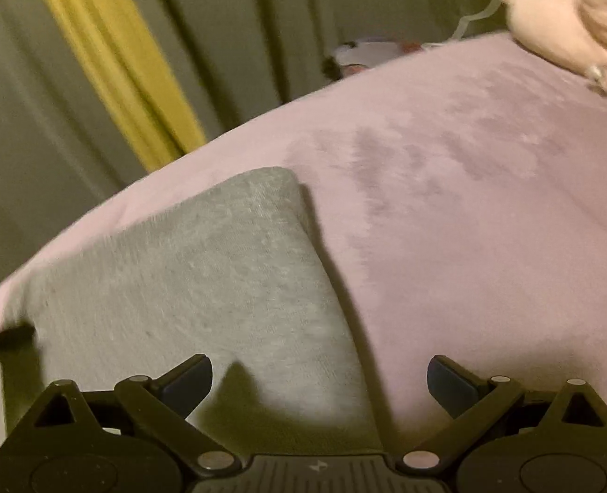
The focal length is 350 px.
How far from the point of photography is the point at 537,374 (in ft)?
0.468

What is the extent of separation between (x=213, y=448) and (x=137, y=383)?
40mm

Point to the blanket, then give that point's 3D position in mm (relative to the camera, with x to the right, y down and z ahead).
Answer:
[502, 221], at (133, -19, 208)

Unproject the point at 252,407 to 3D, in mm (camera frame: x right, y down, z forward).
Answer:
(-25, 75, 150)

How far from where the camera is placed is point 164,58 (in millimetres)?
912

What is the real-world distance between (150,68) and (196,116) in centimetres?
23.5

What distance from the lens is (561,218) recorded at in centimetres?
19.1

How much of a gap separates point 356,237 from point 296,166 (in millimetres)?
117

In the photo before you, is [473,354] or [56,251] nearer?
[473,354]

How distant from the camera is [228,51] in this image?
97.3cm

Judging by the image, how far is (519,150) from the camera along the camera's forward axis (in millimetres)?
242

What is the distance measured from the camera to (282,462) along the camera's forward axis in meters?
0.055

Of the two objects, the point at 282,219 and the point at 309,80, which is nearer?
the point at 282,219

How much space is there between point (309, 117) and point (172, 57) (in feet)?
2.601

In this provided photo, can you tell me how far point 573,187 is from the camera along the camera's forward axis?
201mm

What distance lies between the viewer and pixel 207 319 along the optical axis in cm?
19.1

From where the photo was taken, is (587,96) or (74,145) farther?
(74,145)

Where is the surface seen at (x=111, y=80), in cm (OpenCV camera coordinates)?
(-60.8, -53.7, 90.0)

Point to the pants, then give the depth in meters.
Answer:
(203, 277), 0.210 meters
